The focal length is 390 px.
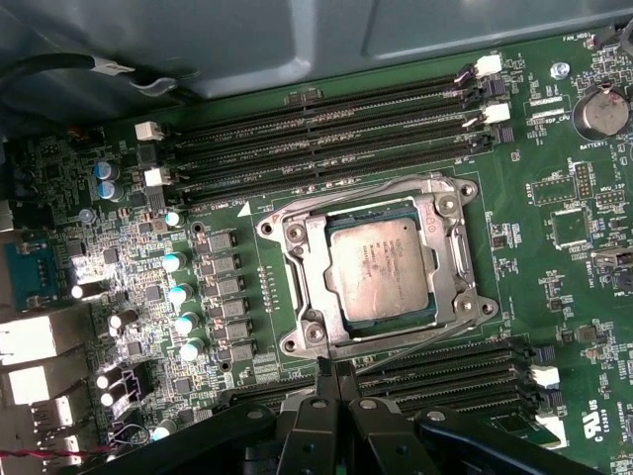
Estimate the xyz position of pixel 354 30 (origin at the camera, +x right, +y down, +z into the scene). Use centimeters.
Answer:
(1.5, -8.0, 14.6)

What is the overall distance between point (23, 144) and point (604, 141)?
27.6 cm

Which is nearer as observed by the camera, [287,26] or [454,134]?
[287,26]

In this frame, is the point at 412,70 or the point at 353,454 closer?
the point at 353,454

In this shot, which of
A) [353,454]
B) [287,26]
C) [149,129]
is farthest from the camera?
[149,129]

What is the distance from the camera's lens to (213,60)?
160 mm

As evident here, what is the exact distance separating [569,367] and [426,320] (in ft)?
0.243

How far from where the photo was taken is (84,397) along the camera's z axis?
0.183m

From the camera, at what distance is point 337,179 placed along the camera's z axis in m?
0.183

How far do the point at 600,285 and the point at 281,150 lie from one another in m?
0.165

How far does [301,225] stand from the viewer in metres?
0.179

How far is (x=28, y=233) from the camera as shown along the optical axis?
0.600 feet

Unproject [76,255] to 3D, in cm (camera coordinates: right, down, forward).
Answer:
(-11.3, 0.5, 18.5)

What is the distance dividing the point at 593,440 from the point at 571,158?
13.6cm

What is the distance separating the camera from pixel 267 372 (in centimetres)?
18.8

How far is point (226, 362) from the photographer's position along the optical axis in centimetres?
18.7

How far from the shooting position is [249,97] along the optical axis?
18.3cm

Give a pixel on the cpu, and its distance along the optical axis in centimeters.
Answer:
(381,265), 17.7 centimeters
